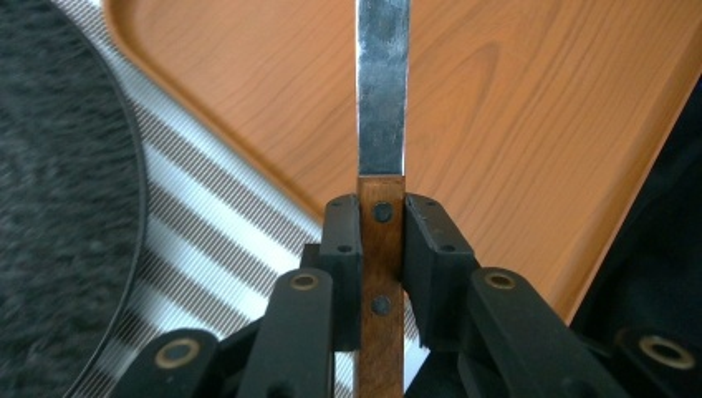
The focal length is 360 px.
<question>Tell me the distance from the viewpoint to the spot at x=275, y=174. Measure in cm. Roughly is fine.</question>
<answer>17 cm</answer>
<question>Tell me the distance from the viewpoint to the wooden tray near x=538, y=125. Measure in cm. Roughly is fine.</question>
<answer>22 cm</answer>
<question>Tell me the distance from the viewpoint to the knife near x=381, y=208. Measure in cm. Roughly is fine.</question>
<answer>9 cm</answer>
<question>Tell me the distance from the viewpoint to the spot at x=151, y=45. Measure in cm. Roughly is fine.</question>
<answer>16 cm</answer>
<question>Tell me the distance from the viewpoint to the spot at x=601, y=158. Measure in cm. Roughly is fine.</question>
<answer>23 cm</answer>
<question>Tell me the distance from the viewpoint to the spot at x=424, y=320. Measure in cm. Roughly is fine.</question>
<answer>8 cm</answer>
